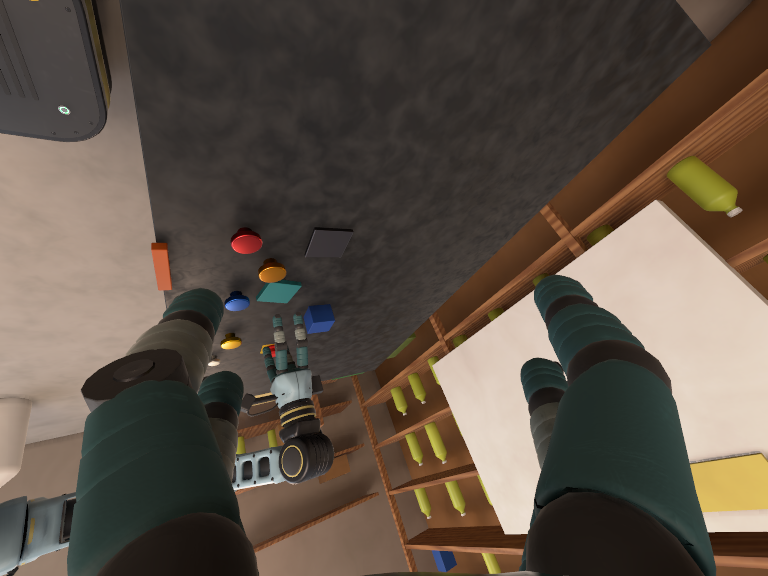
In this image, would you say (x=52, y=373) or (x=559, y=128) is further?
(x=52, y=373)

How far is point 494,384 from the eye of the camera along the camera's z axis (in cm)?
202.1

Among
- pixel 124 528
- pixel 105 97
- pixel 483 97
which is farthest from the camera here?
pixel 105 97

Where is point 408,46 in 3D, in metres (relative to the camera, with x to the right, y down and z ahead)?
(0.034, -0.336, 0.437)

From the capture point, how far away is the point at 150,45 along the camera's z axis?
1.137 feet

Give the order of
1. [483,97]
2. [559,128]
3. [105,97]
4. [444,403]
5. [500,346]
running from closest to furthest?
[483,97], [559,128], [105,97], [500,346], [444,403]

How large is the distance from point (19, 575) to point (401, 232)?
13.219 feet

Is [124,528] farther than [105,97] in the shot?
No

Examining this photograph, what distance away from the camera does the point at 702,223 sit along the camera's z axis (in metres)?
1.669

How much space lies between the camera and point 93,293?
1.613 meters

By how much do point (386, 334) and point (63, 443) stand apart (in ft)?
11.730

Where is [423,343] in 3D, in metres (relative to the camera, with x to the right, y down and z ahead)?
(0.466, 0.655, 3.712)

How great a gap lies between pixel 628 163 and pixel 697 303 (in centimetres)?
114.4

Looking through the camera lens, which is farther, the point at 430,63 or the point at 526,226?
the point at 526,226

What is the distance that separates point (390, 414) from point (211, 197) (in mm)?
4353

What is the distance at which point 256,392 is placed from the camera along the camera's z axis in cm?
145.1

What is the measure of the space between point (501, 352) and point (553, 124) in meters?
1.548

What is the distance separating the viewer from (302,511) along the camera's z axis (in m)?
3.381

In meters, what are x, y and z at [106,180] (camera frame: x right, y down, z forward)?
(-1.035, -0.401, 1.174)

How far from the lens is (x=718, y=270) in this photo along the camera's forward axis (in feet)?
3.760

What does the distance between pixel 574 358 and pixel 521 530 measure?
8.082 ft

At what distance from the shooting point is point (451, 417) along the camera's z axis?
3.371m

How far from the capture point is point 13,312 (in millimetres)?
1540
